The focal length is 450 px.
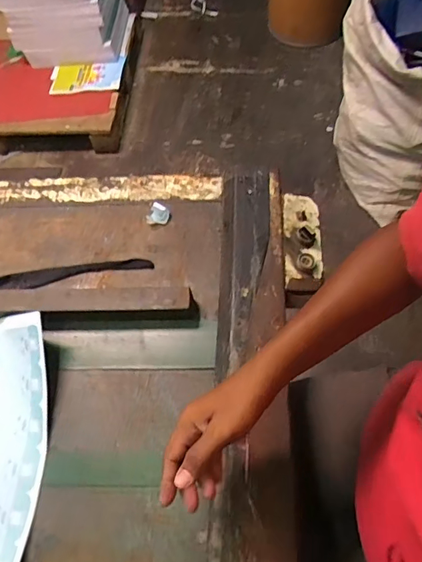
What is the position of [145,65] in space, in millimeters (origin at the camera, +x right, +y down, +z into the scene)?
(-315, -1050, 2213)

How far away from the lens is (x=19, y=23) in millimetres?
1911

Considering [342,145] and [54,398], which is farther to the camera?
[342,145]

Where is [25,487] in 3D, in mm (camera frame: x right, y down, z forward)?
(-237, 264, 591)

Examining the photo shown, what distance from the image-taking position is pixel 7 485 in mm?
594

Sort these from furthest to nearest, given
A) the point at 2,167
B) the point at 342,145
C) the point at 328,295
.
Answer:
the point at 2,167 > the point at 342,145 > the point at 328,295

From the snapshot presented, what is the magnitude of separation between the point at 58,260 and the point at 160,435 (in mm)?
335

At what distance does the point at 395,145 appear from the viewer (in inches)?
57.46

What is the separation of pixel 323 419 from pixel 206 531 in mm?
305

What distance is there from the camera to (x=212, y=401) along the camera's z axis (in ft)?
1.479

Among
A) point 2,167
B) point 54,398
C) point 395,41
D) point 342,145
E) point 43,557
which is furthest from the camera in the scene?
point 2,167

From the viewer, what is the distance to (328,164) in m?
1.681

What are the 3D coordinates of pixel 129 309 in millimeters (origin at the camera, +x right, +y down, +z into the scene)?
(-117, 40, 656)

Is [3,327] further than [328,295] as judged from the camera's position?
Yes

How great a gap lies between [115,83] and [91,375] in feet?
5.516

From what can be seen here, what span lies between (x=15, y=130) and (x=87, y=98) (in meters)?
0.372

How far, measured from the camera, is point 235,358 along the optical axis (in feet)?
2.038

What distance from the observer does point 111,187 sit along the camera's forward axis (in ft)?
2.670

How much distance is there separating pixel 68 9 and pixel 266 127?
2.984 feet

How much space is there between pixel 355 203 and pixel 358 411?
1082 millimetres

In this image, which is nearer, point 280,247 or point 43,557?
point 43,557

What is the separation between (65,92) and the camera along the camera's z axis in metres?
2.019

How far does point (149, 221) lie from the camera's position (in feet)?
2.514
